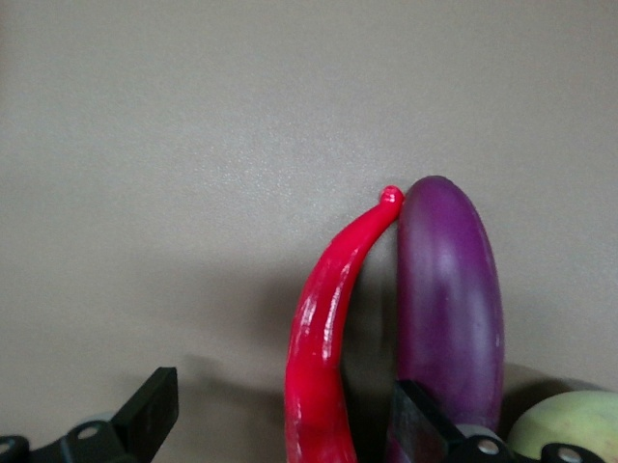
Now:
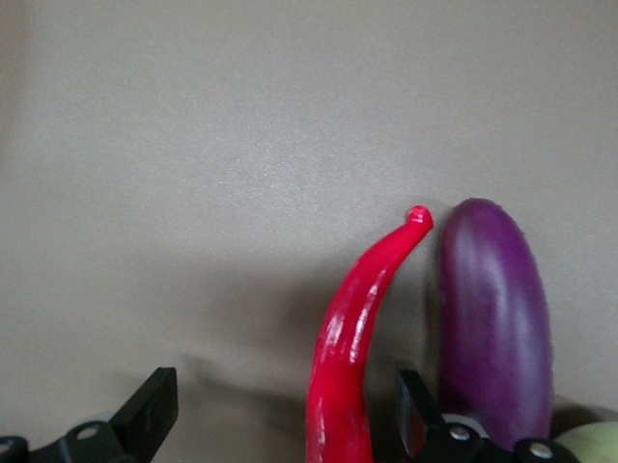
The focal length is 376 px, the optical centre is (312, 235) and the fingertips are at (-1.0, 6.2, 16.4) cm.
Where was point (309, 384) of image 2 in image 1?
[285, 372]
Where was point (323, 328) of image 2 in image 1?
[297, 312]
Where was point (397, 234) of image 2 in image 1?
[369, 215]
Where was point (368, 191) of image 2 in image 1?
[341, 173]
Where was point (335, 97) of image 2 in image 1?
[306, 82]
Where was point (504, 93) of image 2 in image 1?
[474, 72]
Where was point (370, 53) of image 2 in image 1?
[339, 37]
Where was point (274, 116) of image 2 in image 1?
[247, 102]
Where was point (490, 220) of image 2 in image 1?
[443, 197]
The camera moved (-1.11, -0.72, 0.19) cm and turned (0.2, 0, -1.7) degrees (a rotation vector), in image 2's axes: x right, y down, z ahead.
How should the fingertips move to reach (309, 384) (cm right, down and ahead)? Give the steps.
Same point in image 1: (285, 372)
Lens distortion: small
Without the rotation = (285, 372) rotated by (-0.2, 0, 1.7) degrees = (281, 373)
Shift in x = 281 − 309 = -28 px
Pixels from centre = 281 − 312 = -31 px
Depth = (focal length × move right − pixels from centre × move ahead) ÷ shift = (376 × (-1.11) − (-31) × 0.19) ÷ (-28) = (-417.36 − (-5.89)) ÷ (-28) = -411.47 ÷ (-28) = 14.7 cm
Right of the camera = (x − centre x) × depth ÷ focal length = (309 − 312) × 14.7 ÷ 376 = -0.1 cm
Down from the camera = (y − centre y) × depth ÷ focal length = (384 − 235) × 14.7 ÷ 376 = 5.8 cm
From the fingertips = (right, down, depth) − fingertips = (-0.1, 5.8, 14.7) − (-1.0, 6.2, 16.4) = (0.9, -0.4, -1.7) cm
If I closed now, would that point be between the fingertips? yes
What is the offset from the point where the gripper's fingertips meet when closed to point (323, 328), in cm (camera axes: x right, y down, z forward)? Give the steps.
Same point in image 1: (297, 312)
Lens distortion: small
Without the rotation = (297, 312) rotated by (-0.2, 0, 1.7) degrees = (295, 313)
Shift in x = 295 − 323 = -28 px
Pixels from centre = 295 − 312 = -17 px
Depth = (focal length × move right − pixels from centre × move ahead) ÷ shift = (376 × (-1.11) − (-17) × 0.19) ÷ (-28) = (-417.36 − (-3.23)) ÷ (-28) = -414.13 ÷ (-28) = 14.8 cm
Right of the camera = (x − centre x) × depth ÷ focal length = (323 − 312) × 14.8 ÷ 376 = 0.4 cm
Down from the camera = (y − centre y) × depth ÷ focal length = (328 − 235) × 14.8 ÷ 376 = 3.7 cm
From the fingertips = (right, down, depth) − fingertips = (0.4, 3.7, 14.8) − (-1.0, 6.2, 16.4) = (1.4, -2.5, -1.6) cm
If I closed now, would that point be between the fingertips? no
